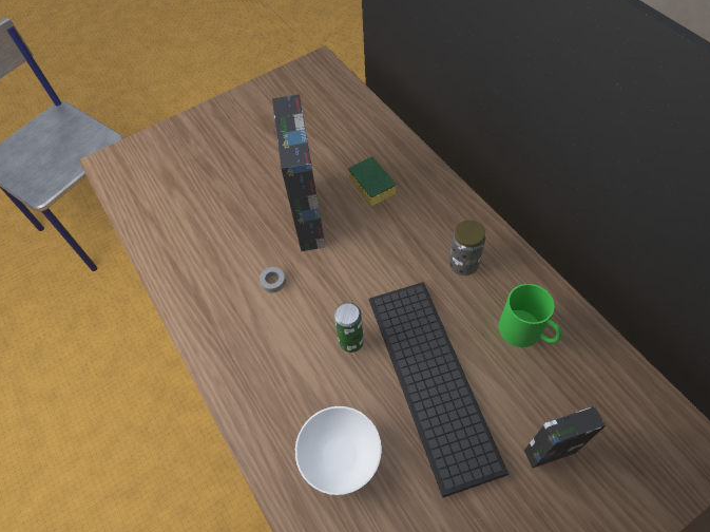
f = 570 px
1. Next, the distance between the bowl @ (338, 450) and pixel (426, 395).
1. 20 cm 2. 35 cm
1.
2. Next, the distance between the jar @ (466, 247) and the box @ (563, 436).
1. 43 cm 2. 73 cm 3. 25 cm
1.
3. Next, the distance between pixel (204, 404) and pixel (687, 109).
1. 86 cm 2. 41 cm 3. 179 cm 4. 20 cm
3.
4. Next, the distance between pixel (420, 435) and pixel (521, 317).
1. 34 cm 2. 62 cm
1.
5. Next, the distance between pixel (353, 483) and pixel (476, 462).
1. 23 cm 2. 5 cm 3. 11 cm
1.
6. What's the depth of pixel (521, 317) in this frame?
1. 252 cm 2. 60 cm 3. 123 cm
3.
